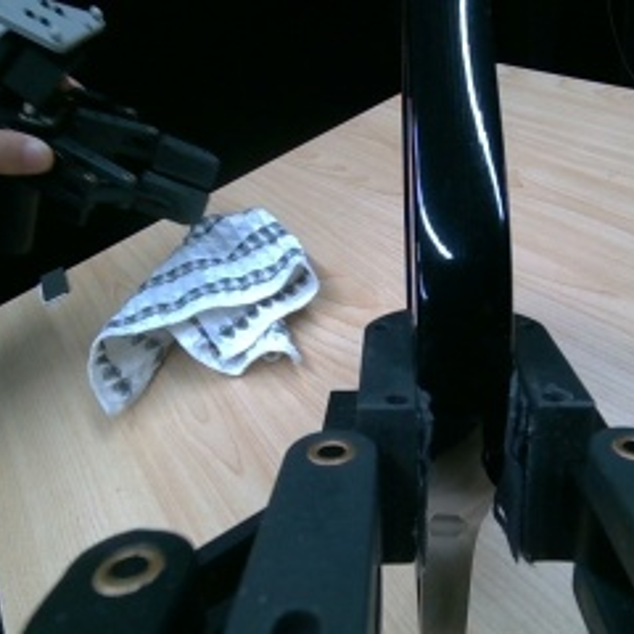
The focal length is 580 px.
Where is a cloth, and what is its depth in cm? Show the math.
Location: (233, 281)
Opposite edges: (100, 333), (313, 270)
Span in the image = sqrt((313 - 100)^2 + (333 - 270)^2) = 222 px
True span ≈ 13.4 cm
Depth = focal length * true span / span in the image = 580 * 13.4 / 222 = 35.0 cm
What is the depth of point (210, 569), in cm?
6.2
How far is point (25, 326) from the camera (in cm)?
45.3
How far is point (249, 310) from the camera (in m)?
0.368
